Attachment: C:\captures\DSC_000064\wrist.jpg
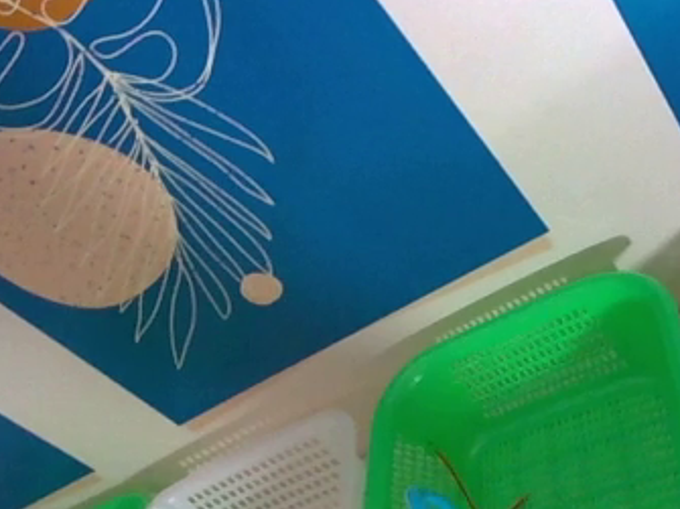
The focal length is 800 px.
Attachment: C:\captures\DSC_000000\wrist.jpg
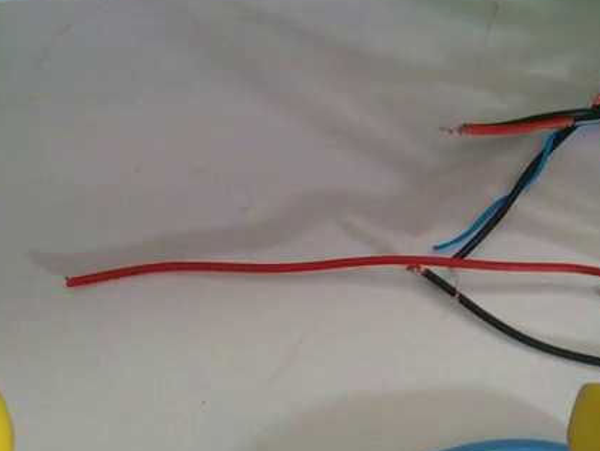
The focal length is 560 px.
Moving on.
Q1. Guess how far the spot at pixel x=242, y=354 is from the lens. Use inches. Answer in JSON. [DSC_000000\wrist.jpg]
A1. {"estimate_in": 7}

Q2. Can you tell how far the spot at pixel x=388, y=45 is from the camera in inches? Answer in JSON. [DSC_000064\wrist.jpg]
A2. {"estimate_in": 21}

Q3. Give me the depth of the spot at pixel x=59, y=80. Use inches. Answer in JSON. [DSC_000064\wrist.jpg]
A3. {"estimate_in": 22}

